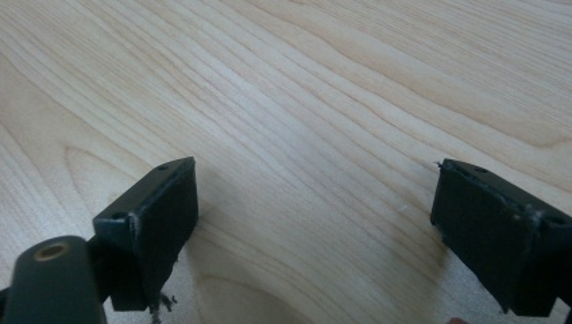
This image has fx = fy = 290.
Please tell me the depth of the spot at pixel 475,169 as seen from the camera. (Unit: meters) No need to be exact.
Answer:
0.08 m
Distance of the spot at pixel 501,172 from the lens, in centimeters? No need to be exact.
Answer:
11 cm
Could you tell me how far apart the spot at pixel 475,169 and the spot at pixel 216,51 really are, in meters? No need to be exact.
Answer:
0.12 m
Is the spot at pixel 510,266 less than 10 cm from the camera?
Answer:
yes
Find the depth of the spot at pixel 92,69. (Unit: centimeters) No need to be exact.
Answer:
13 cm
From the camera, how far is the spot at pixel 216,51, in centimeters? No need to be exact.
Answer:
14 cm
